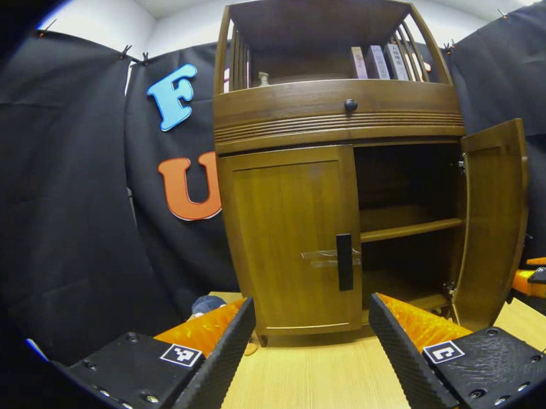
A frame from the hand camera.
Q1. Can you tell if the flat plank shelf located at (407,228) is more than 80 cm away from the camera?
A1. No

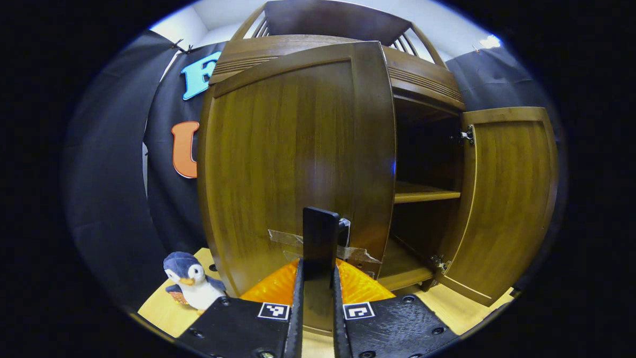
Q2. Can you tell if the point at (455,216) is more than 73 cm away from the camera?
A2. No

